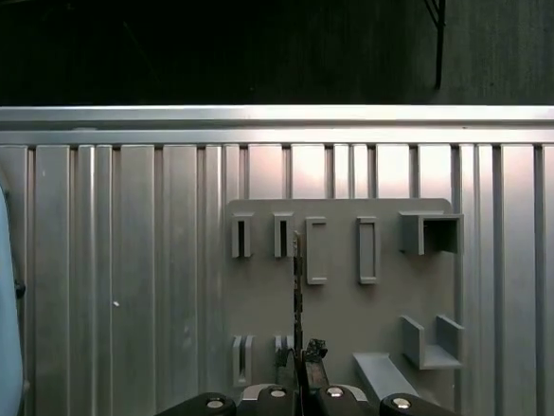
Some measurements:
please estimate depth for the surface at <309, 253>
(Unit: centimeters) 33.0 centimetres
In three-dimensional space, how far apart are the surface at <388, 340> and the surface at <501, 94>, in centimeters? 115.2 centimetres
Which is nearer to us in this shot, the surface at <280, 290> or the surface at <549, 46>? The surface at <280, 290>
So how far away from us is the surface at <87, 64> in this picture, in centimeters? 114.5 centimetres
